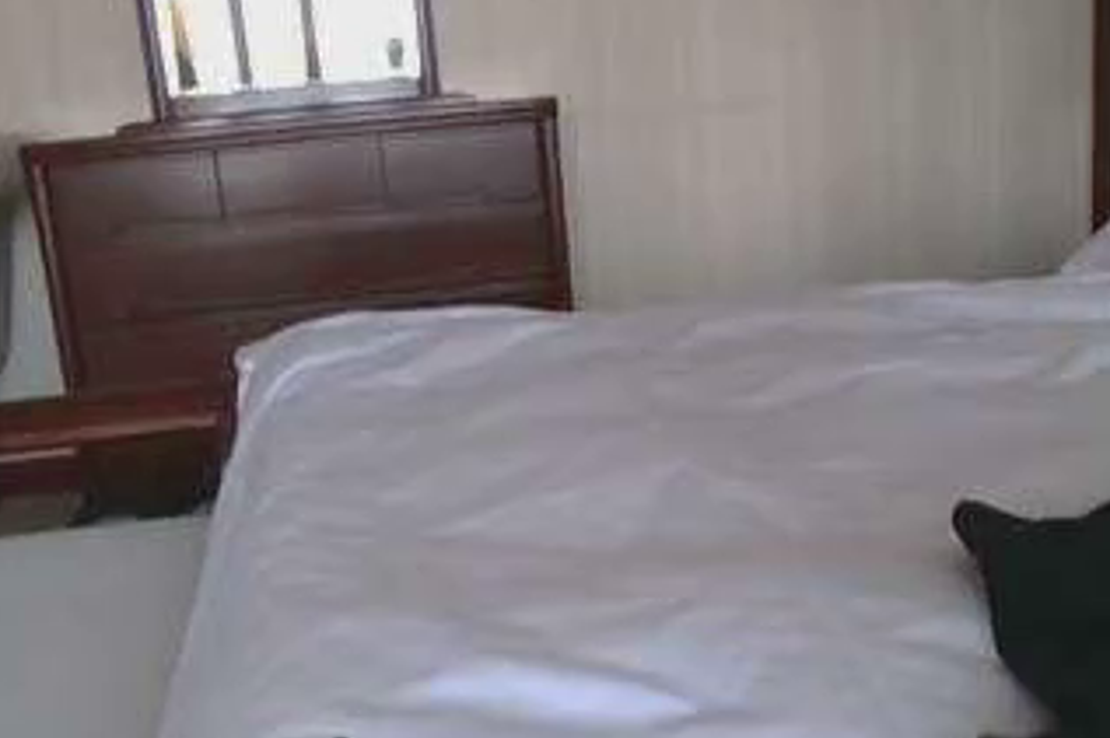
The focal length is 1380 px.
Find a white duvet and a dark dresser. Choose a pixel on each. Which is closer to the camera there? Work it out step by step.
White duvet: pixel (621, 589), depth ≈ 72.5 cm
Dark dresser: pixel (190, 239), depth ≈ 303.5 cm
Compare the depths: 72.5 < 303.5
Closer to the camera: white duvet
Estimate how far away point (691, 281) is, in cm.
376.3
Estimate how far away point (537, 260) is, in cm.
318.9
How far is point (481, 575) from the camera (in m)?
0.787
